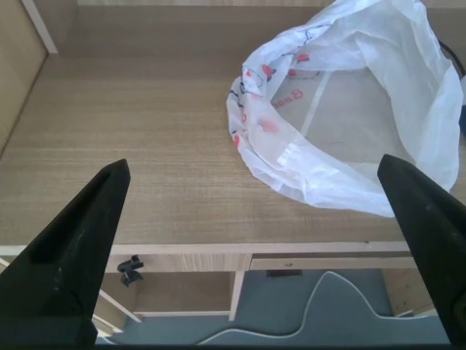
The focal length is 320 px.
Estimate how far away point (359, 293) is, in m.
0.997
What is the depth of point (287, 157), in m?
0.305
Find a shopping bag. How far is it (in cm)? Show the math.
Pixel: (427, 98)
Edge pixels: (248, 167), (453, 65)
Apparent size = √((453 - 248)² + (167 - 65)²) = 229 px
True size ≈ 25.5 cm
Distance from the camera = focal length · true size / apparent size = 320 · 25.5 / 229 = 35.6 cm
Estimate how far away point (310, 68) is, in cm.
48.3
